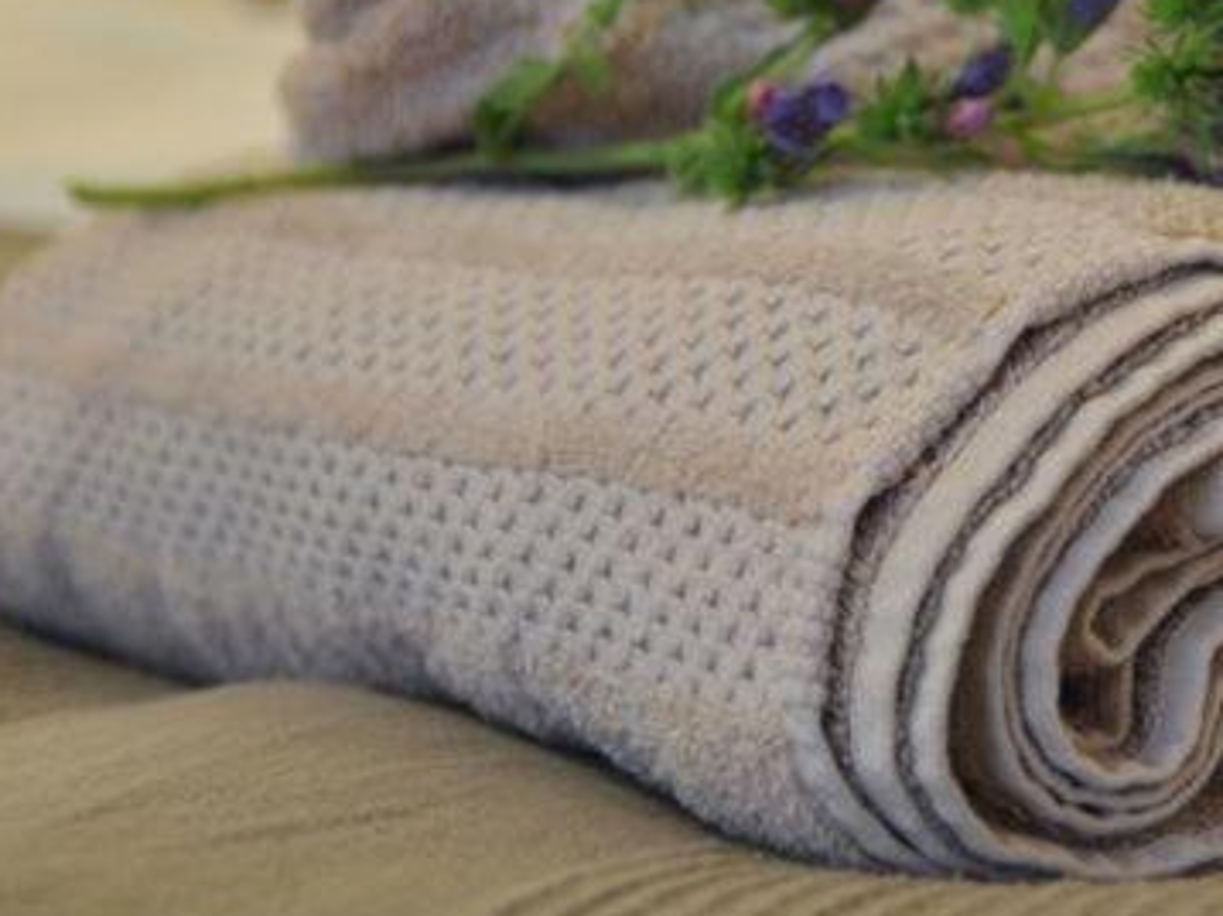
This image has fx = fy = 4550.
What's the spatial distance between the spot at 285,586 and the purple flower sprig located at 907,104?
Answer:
14.8 centimetres
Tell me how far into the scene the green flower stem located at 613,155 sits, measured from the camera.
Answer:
89.8 centimetres
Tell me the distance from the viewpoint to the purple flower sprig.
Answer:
85.7 centimetres
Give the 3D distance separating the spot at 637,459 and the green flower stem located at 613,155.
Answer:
10.8 centimetres
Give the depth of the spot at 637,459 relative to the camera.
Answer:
80.5 centimetres
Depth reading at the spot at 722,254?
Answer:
83.4 centimetres
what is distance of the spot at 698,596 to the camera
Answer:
78.4 centimetres
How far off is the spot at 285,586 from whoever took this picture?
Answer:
85.5 centimetres
